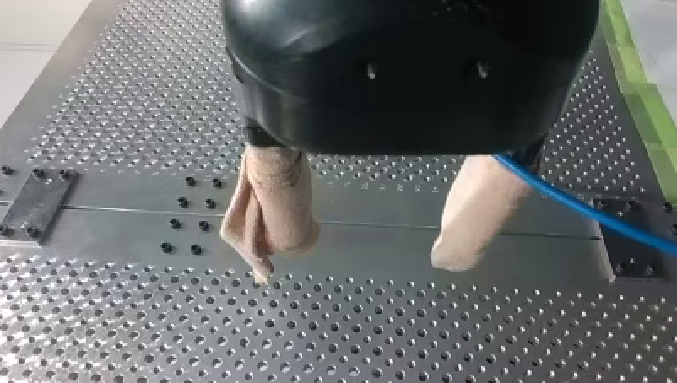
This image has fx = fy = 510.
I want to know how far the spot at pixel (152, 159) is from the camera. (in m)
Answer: 0.610m
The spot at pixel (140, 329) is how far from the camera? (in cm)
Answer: 47.0cm
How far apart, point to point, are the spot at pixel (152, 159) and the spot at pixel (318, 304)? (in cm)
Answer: 27.6cm
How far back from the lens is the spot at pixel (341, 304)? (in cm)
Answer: 48.2cm
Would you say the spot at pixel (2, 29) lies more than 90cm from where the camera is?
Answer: yes
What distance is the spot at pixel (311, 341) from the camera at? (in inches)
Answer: 18.1in
